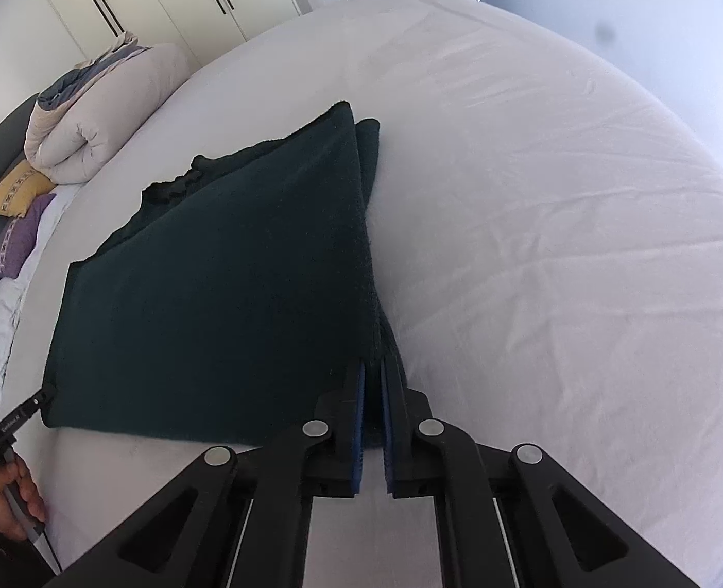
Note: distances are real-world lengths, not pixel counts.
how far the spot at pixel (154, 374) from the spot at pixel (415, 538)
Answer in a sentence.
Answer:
It's about 0.246 metres.
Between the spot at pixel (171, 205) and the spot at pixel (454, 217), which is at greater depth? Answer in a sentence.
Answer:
The spot at pixel (171, 205) is further away.
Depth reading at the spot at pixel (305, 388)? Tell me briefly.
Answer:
About 0.190 metres.
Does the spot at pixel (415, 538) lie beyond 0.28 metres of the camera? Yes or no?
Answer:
No
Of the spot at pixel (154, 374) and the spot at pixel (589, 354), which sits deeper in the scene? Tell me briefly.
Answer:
Looks like the spot at pixel (154, 374).
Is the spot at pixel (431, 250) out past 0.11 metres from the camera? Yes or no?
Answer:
Yes
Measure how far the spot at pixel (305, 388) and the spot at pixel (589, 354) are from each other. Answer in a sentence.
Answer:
I'd say 0.171 metres.
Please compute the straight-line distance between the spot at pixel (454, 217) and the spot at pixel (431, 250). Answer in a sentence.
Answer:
They're about 0.033 metres apart.
